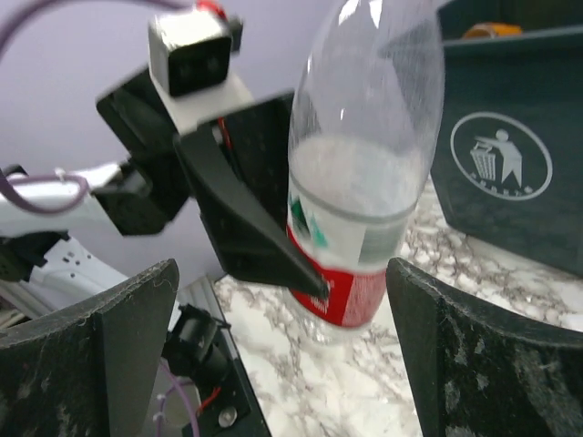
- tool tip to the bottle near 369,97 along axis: 31 millimeters.
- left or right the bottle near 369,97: Right.
